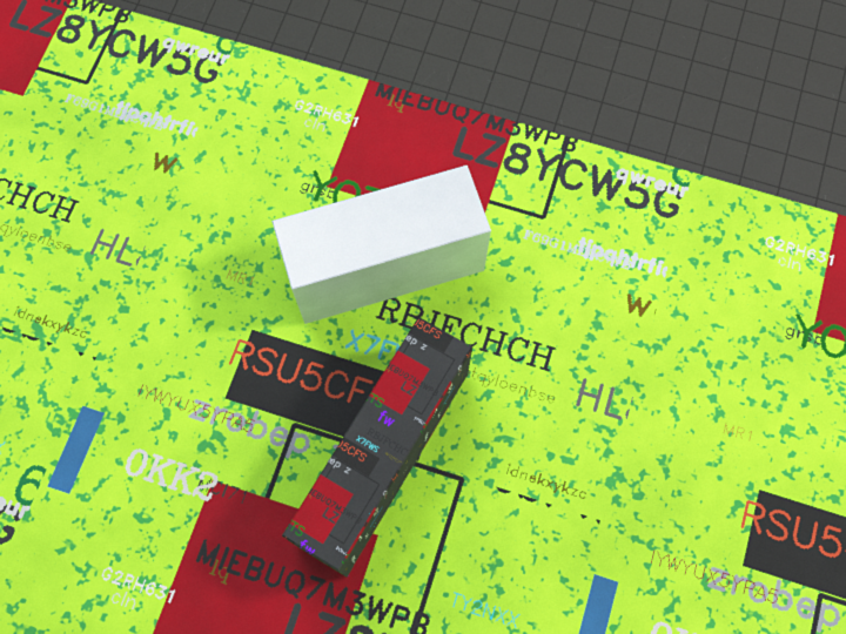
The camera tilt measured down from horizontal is 72 deg.
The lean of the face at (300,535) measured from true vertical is 89 deg.
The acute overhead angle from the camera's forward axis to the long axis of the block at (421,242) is 72 deg.
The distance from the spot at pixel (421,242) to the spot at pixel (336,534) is 15.7 cm.
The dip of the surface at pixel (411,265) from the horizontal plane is 90 deg.
